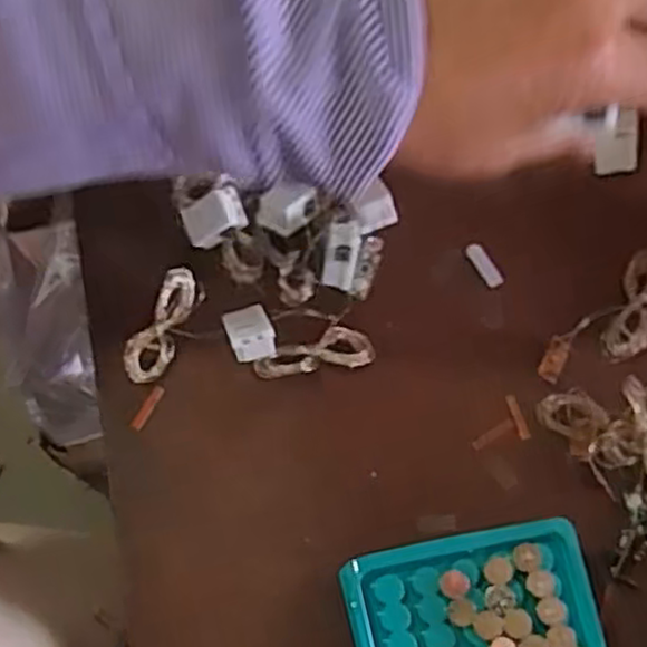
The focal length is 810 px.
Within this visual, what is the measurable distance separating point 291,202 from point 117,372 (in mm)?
113

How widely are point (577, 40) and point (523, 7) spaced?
2.1 cm

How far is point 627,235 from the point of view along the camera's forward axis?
428mm

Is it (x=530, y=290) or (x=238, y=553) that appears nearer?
(x=238, y=553)

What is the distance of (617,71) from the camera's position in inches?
12.11

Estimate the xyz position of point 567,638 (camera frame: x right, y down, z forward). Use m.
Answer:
(0.097, 0.124, 0.306)

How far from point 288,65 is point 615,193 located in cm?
21.9

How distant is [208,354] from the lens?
38.6cm

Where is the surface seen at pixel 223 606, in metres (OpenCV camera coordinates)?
(-0.045, 0.127, 0.347)

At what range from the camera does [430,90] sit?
30.1cm

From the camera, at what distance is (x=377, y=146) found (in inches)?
11.65

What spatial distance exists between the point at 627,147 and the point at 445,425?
169 mm

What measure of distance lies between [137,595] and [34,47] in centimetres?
22.1

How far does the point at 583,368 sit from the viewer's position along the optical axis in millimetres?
391

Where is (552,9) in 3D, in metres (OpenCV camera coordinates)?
(0.075, -0.100, 0.303)

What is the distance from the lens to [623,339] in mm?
395

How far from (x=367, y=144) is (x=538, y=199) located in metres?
0.16

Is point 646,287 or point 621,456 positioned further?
point 646,287

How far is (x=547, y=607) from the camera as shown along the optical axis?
31.1cm

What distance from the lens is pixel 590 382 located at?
1.273 feet

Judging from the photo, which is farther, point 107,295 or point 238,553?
point 107,295
